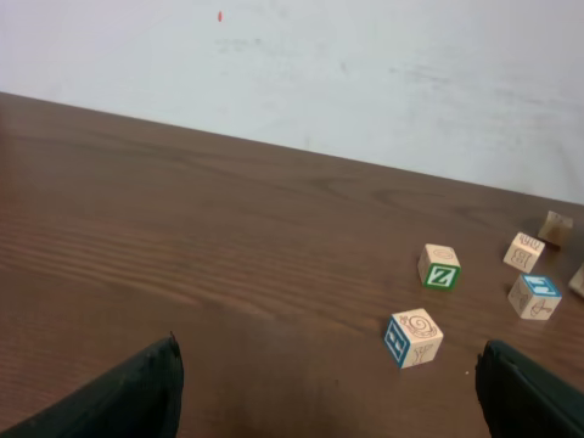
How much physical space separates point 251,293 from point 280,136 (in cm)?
31.9

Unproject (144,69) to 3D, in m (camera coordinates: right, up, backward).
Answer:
(-0.208, 0.211, -0.581)

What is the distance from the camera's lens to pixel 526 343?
0.322 m

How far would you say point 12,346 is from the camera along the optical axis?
27.5cm

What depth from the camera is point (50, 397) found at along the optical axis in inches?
9.76

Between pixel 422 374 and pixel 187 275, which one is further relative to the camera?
pixel 187 275

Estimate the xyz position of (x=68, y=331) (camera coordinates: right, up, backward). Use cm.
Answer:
(-15.4, -7.8, -28.9)

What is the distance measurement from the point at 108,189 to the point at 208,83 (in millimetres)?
219

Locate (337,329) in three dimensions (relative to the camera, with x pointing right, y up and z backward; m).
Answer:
(0.037, -0.088, -0.315)

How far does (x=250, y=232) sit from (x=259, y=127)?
0.780 feet

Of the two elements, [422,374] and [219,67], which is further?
[219,67]

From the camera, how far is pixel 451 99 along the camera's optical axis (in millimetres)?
525

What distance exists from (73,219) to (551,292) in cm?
45.2

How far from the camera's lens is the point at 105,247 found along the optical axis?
36.9 centimetres

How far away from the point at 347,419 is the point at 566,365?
201 mm

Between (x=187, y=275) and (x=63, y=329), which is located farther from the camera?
(x=187, y=275)

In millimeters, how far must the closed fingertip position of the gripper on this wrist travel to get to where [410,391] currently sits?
213

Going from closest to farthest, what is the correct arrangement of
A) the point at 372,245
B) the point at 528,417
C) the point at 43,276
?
the point at 528,417 < the point at 43,276 < the point at 372,245

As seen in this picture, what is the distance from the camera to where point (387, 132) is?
1.851 feet

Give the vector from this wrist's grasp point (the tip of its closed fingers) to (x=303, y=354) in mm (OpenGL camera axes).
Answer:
(0, -66, -197)

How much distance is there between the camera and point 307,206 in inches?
18.46

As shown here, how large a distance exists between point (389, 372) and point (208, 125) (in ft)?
1.494

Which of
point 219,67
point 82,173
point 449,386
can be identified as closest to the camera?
point 449,386

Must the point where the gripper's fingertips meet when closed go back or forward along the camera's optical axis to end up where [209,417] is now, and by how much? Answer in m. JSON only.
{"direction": "forward", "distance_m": 0.151}

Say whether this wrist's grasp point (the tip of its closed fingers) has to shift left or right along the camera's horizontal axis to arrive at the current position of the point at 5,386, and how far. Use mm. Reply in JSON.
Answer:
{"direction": "left", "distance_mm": 178}

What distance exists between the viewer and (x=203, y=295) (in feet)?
1.091

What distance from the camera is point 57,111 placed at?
60.4 centimetres
